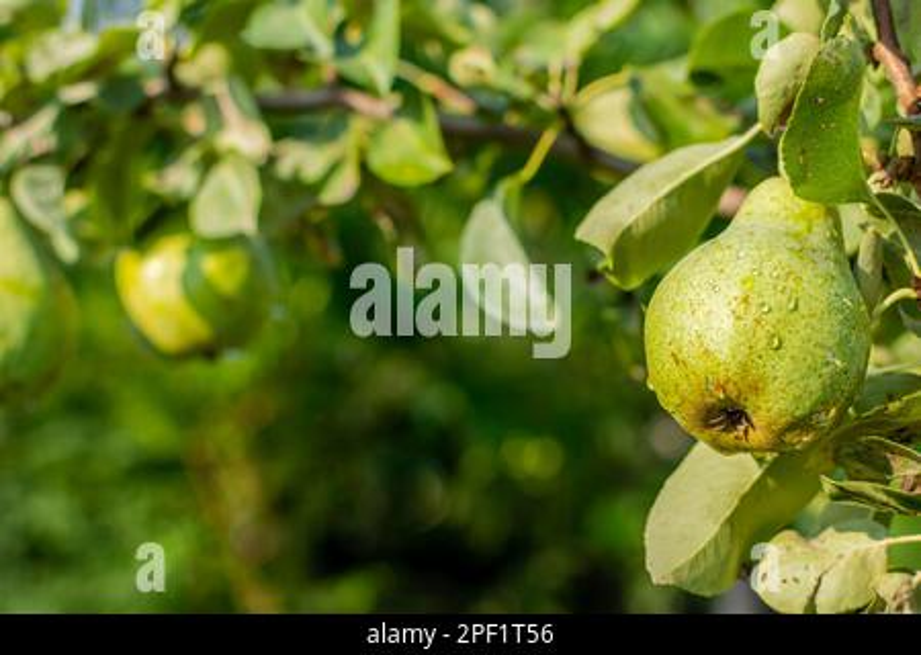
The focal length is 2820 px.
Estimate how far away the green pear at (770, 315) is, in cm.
79.7
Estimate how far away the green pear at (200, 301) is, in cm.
113.2
